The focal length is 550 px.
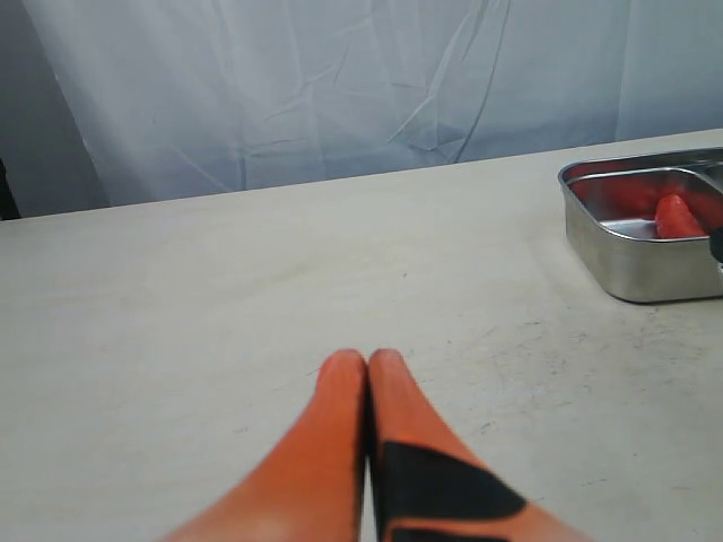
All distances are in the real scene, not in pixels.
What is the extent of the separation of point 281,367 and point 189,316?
11.6cm

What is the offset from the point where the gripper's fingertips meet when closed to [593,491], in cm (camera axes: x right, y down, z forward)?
(12.7, 10.3, 18.9)

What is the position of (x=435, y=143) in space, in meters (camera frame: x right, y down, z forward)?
(0.105, -0.142, 0.779)

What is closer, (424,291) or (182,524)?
(182,524)

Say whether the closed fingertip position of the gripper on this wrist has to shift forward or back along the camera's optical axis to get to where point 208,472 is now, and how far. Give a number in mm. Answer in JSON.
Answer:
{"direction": "forward", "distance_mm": 225}

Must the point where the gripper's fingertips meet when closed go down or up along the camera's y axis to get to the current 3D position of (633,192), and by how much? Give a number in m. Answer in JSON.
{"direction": "up", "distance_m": 0.083}

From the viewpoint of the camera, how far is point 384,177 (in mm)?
700

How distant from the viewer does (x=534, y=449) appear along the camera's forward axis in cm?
33.5

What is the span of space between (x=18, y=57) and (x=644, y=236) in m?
0.727

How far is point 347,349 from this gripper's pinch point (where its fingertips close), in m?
0.311

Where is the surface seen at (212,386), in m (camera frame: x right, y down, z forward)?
(-0.107, 0.103, 0.408)

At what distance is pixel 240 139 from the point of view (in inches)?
29.79

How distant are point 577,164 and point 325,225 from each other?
26.0cm

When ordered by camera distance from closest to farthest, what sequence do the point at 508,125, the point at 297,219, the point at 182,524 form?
1. the point at 182,524
2. the point at 297,219
3. the point at 508,125

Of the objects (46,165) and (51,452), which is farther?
(46,165)

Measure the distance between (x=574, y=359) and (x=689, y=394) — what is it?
0.233 ft

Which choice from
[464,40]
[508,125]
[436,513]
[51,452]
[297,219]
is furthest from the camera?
[508,125]

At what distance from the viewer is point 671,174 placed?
528 mm

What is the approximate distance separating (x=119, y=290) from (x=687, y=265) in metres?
0.485

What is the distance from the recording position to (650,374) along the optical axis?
37.8 cm

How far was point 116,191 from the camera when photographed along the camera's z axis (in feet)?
2.582

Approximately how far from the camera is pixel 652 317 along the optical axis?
42.7cm

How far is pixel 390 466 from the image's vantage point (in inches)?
2.97

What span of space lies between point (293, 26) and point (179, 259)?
0.318 metres

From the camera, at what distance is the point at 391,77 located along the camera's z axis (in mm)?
725

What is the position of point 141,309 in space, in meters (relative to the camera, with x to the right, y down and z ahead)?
(-0.196, 0.058, 0.502)

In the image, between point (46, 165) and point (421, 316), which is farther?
point (46, 165)
